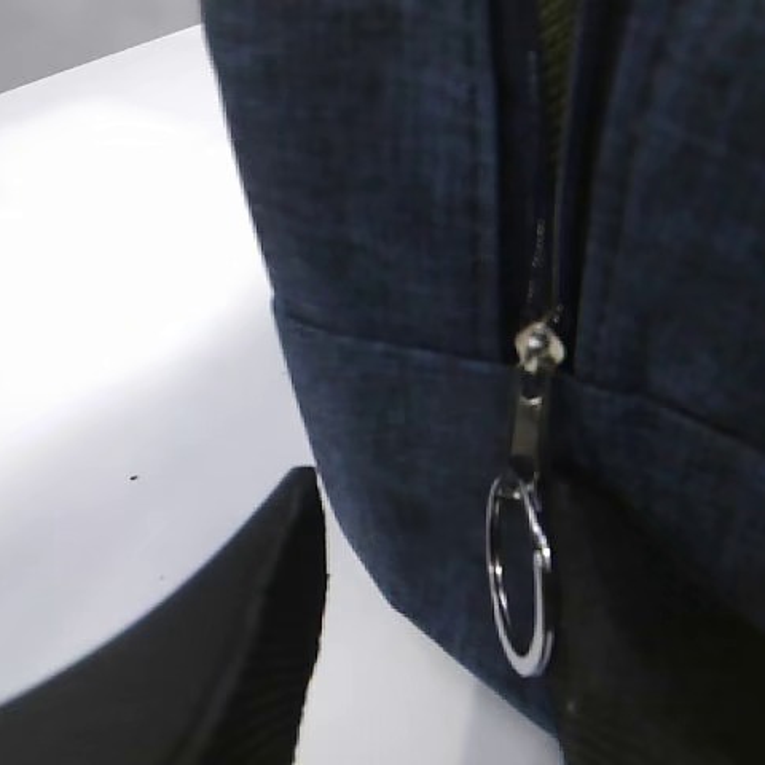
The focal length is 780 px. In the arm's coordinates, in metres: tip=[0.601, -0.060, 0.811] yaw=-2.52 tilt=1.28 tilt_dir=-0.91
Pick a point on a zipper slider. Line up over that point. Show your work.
Zipper slider: at (534, 343)
Where the gripper would land: (463, 713)
Error right in the image: about 0.017 m
Error up in the image: about 0.001 m
Image right, in the arm's axes = (cos(yaw), sin(yaw)) = (cos(-2.52), sin(-2.52)) = (-0.813, -0.582)
Image up, in the arm's axes = (-sin(yaw), cos(yaw)) = (0.582, -0.813)
Move = error right * image right + error up * image up = 0.017 * (-0.813, -0.582) + 0.001 * (0.582, -0.813) = (-0.013, -0.011) m
Goal = tip + move = (0.601, -0.060) + (-0.013, -0.011) = (0.588, -0.071) m
Length of the move = sqrt((-0.013)^2 + (-0.011)^2) = 0.017 m
Lined up already (within 0.02 m)? 0.017 < 0.02, so yes
